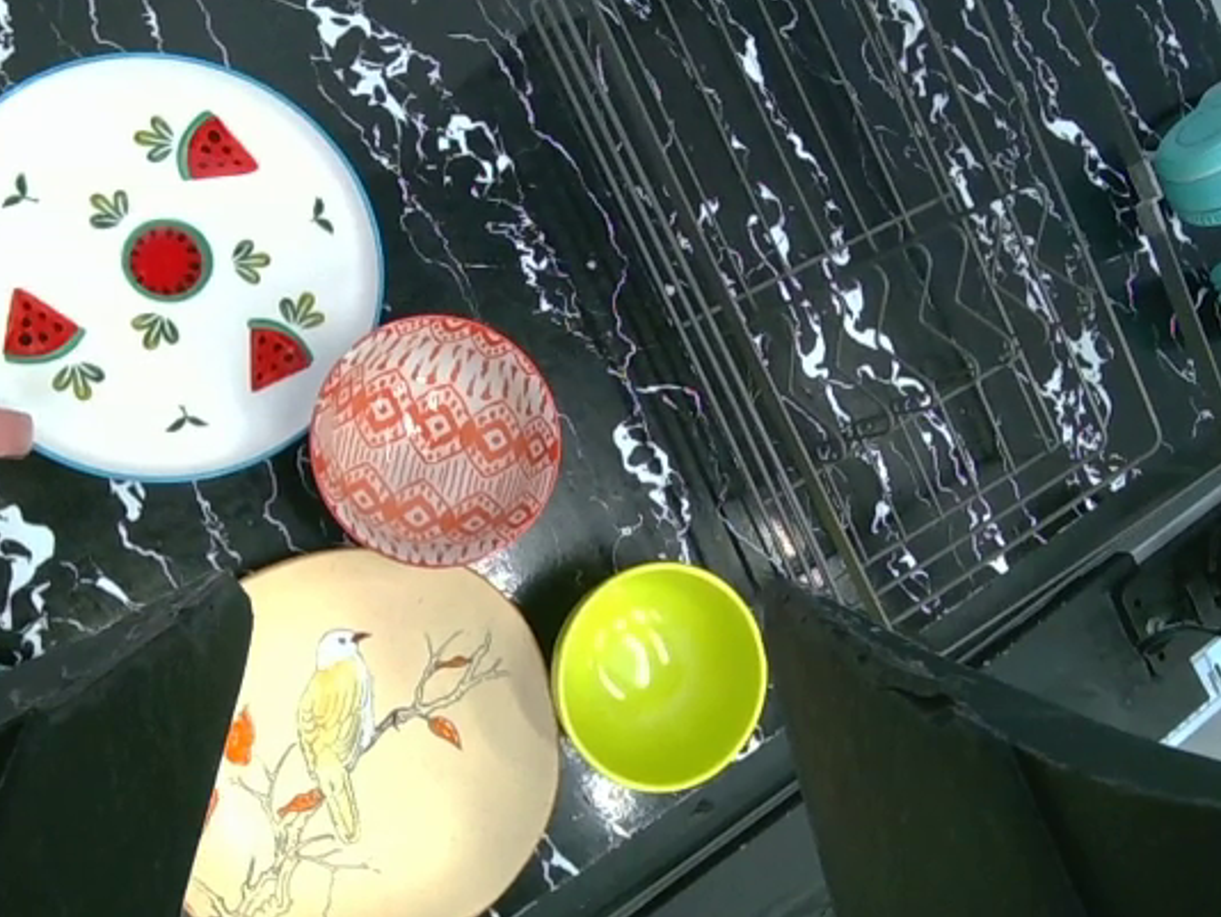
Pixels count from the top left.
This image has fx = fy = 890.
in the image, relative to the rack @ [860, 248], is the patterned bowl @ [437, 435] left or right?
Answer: left
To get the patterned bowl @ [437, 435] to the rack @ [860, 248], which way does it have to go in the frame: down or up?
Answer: up
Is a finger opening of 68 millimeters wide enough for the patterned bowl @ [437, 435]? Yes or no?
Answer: No.
